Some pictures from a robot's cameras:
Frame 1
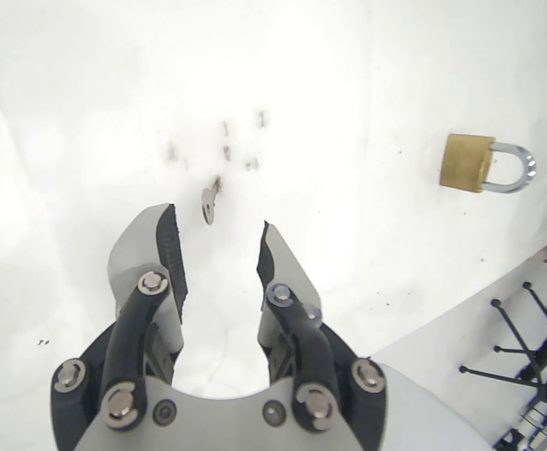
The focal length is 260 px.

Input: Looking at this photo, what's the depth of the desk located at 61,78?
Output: 10.1cm
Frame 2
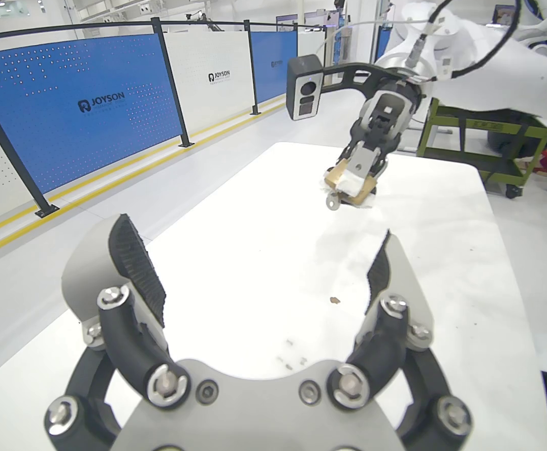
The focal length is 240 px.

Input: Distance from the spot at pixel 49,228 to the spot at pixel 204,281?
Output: 182.1cm
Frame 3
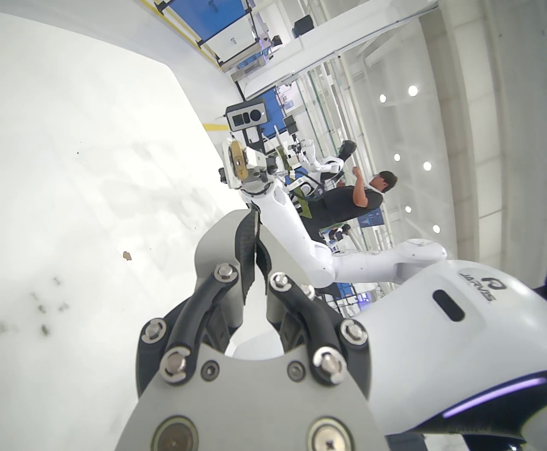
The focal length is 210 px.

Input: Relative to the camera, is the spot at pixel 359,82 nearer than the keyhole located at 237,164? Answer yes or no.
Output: No
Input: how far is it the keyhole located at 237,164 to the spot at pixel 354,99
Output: 590.5cm
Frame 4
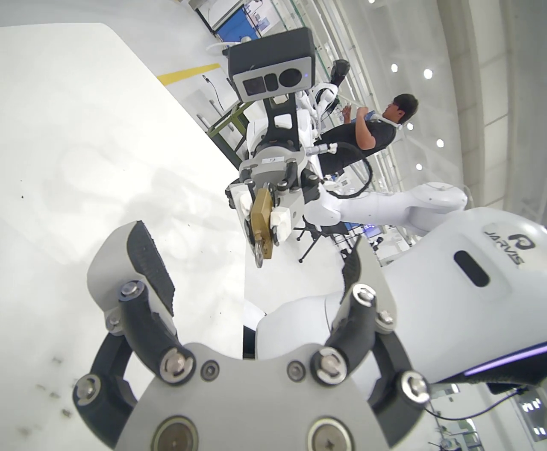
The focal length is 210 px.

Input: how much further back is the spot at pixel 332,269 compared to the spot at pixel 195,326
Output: 428.3cm
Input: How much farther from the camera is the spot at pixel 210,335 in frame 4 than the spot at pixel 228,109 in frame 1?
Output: 18.9cm
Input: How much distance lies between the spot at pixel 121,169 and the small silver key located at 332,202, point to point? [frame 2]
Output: 237.4cm
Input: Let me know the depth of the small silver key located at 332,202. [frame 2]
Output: 25.1cm
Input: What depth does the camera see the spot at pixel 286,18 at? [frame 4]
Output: 424.5cm
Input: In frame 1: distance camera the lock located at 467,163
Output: 23.3cm
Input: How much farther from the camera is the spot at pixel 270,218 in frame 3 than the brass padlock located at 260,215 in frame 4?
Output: 34.7cm
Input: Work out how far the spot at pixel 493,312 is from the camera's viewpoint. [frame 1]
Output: 220.2cm
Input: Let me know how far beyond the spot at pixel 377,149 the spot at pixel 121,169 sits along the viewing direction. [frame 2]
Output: 185.6cm
